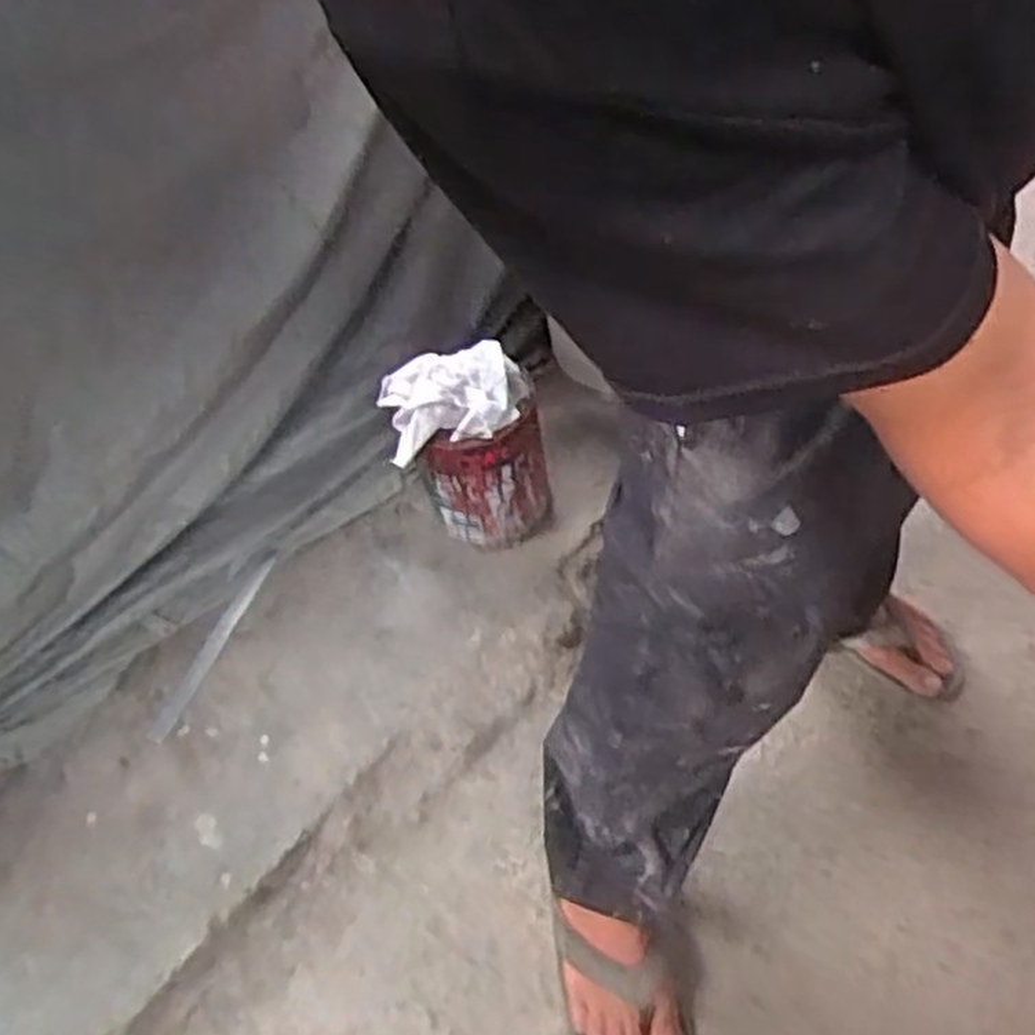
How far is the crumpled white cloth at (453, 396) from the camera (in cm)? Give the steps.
Opposite edges: (391, 422), (525, 375)
Actual size ≈ 16.9 cm
Size in pixels = √((525 - 391)² + (422 - 375)²) = 142 px
Focal length ≈ 960 px
Distance from the camera = focal length × actual size / size in pixels = 960 × 16.9 / 142 = 114.3 cm
